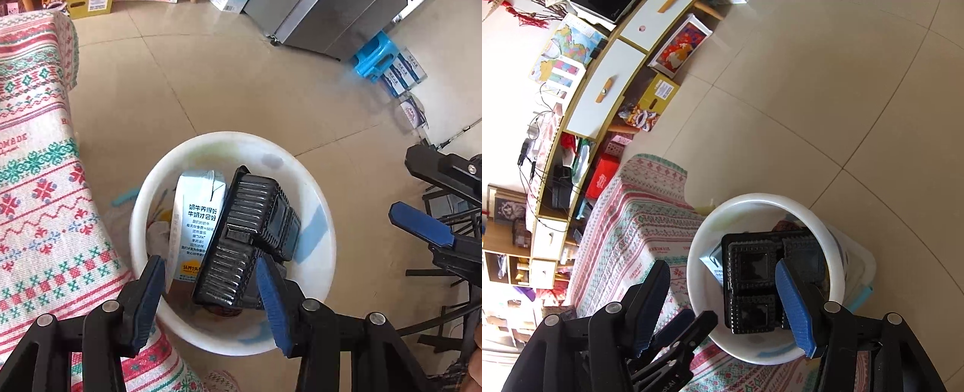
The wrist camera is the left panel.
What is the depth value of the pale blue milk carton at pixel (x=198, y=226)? approximately 15.8cm
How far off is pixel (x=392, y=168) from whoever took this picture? approximately 120.1cm
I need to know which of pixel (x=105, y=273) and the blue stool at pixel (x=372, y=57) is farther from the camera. the blue stool at pixel (x=372, y=57)
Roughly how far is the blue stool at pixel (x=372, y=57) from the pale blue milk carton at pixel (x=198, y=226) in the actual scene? approximately 203.2cm
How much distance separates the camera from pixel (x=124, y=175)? approximately 45.2cm
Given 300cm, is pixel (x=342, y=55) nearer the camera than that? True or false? true
